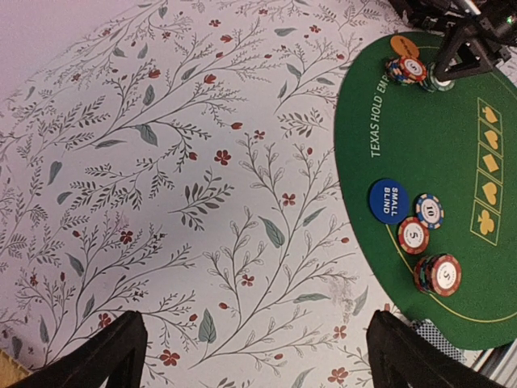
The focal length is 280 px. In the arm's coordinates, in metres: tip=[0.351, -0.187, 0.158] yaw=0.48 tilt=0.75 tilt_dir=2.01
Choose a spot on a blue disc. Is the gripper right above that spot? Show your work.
Blue disc: pixel (388, 196)
Where the gripper would land: (251, 296)
Gap right in the image ≈ 0.143 m
Gap up in the image ≈ 0.095 m
Image right, in the arm's axes = (cos(yaw), sin(yaw)) = (cos(0.48), sin(0.48)) = (0.887, 0.462)
Image up, in the arm's axes = (-sin(yaw), cos(yaw)) = (-0.462, 0.887)
Move = gap right × image right + gap up × image up = 0.143 × (0.887, 0.462) + 0.095 × (-0.462, 0.887) = (0.083, 0.150) m
Goal = tip + move = (0.351, -0.187) + (0.083, 0.150) = (0.434, -0.037) m
Length of the move = √(0.083² + 0.150²) = 0.171 m
Lined up (within 0.02 m)? 0.171 ≥ 0.02, so no
